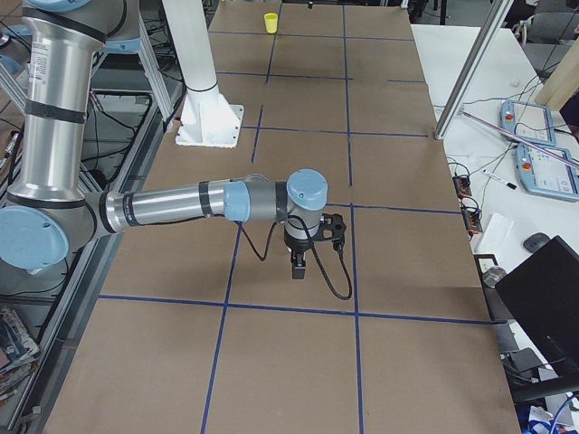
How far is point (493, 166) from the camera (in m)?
1.50
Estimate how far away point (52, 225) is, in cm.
55.8
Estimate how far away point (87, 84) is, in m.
0.57
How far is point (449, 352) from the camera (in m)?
0.94
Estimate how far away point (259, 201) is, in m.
0.61
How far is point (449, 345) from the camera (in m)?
0.95
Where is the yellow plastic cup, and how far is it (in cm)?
(270, 19), 191.1 cm
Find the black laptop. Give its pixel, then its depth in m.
(542, 293), 0.828 m
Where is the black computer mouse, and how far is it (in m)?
(534, 241), 1.239 m
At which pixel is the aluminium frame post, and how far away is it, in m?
(496, 15), 1.016 m
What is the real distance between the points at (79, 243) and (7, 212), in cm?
12.7
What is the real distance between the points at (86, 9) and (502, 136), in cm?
171.9
